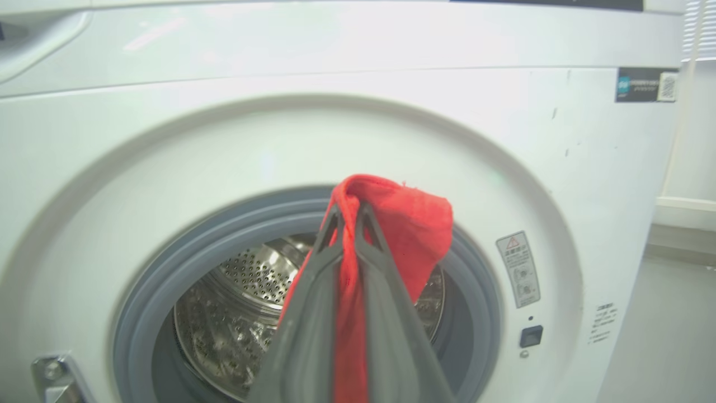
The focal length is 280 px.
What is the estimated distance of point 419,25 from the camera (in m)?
0.163

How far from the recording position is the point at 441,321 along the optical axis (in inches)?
12.28

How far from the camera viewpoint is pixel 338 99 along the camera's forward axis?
16.9cm

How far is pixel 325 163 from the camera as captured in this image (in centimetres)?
18.9

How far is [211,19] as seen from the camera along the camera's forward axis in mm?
145

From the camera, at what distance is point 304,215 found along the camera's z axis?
0.195 metres

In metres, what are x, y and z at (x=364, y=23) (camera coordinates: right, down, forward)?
(0.005, -0.099, 0.158)

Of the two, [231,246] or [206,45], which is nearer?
[206,45]

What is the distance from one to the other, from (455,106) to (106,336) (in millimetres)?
301

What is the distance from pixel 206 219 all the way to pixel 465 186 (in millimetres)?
189

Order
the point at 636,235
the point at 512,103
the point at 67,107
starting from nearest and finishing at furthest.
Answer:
the point at 67,107
the point at 512,103
the point at 636,235

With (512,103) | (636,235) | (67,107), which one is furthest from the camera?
(636,235)

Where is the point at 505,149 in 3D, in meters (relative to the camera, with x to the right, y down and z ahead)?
(0.105, -0.031, 0.191)

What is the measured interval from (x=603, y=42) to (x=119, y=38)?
0.304 m

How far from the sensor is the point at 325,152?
0.611 ft

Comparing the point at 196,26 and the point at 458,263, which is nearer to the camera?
the point at 196,26

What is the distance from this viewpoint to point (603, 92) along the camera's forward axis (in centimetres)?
19.2

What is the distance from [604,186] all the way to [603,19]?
0.400 ft

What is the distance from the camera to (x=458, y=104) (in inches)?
6.99

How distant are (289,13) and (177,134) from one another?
97 millimetres

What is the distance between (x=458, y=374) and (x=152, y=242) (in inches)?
12.07

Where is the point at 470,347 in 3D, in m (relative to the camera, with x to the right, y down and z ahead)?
(0.113, 0.150, 0.266)

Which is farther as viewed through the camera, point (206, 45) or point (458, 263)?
point (458, 263)
